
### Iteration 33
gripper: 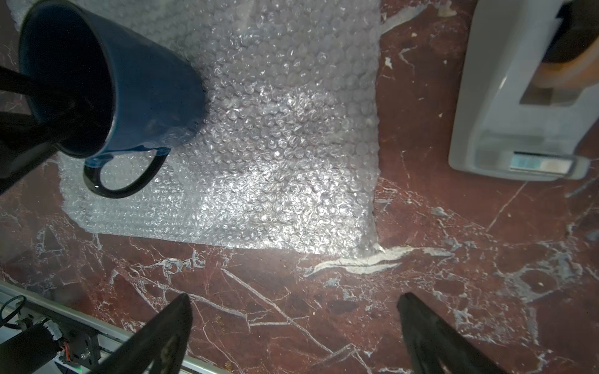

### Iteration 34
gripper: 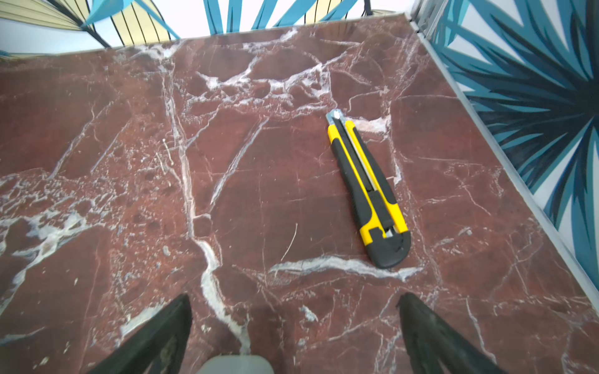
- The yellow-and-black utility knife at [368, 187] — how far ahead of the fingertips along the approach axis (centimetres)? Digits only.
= 11.1
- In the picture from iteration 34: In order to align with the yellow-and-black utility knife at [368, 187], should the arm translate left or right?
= right
